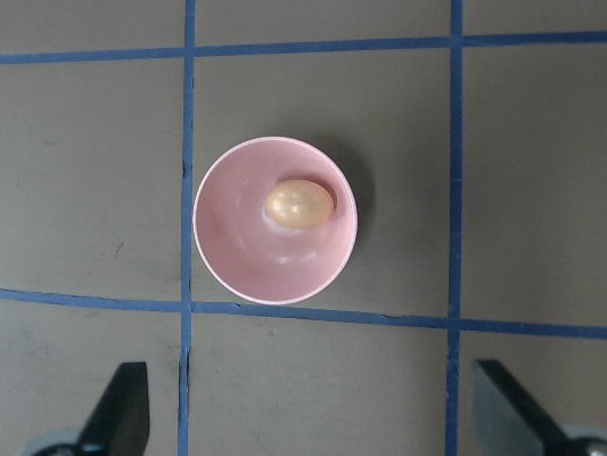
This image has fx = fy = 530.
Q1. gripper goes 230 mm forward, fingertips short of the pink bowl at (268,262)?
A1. yes

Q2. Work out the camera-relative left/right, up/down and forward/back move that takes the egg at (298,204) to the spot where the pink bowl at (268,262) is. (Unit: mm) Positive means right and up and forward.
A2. -25, -54, +35

